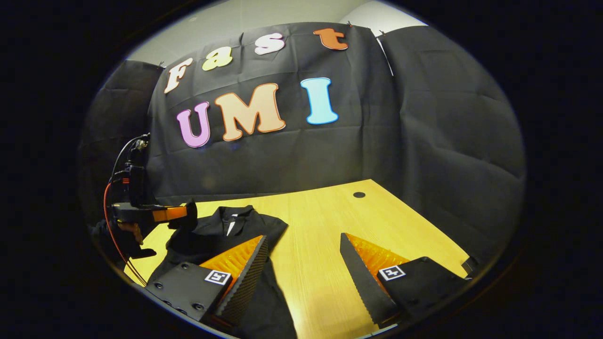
Give the depth of the garment at x=221, y=230 relative to the camera.

about 47.5 centimetres

Can you tell how far the spot at x=297, y=266 is from the camera?

about 31.7 centimetres

Estimate the distance that separates the garment at x=221, y=230 and the spot at x=297, y=266.

about 31.4 centimetres

